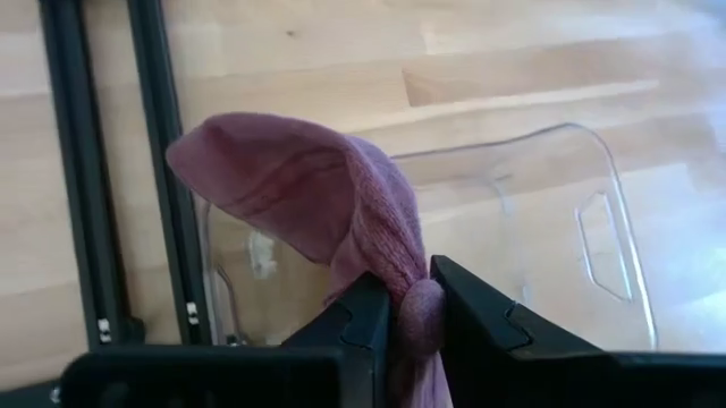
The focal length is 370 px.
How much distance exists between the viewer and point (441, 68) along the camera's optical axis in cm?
34.0

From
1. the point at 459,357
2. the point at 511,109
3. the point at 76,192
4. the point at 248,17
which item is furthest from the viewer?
the point at 511,109

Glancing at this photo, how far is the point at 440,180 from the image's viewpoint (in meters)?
0.33

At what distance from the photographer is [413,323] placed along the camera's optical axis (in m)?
0.08

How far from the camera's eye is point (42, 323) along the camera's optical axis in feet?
0.81

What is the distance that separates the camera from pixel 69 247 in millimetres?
255

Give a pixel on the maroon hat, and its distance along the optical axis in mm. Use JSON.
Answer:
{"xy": [414, 296], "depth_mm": 83}

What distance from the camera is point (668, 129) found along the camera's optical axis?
39.4 centimetres

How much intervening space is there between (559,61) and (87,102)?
1.364ft

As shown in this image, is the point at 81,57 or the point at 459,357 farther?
the point at 81,57

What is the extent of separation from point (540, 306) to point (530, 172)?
0.409 feet

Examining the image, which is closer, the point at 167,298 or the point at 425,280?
the point at 425,280

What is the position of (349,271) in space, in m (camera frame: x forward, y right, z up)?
(0.102, -0.005, -0.018)

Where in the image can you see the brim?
(271, 181)

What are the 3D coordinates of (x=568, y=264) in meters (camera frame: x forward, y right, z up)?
(0.346, 0.192, -0.054)

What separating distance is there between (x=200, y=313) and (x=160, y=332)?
30 millimetres

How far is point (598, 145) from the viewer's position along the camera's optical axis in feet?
1.21

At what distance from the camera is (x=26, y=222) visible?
250mm

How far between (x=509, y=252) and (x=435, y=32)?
0.708 ft
